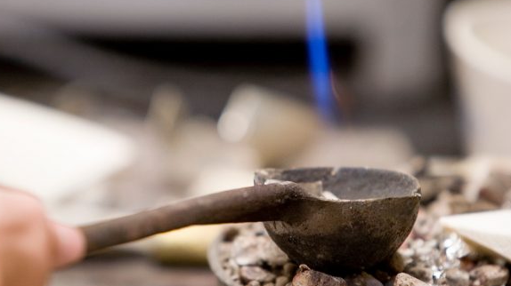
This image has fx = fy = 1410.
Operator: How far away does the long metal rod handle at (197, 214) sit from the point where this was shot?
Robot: Around 735 mm
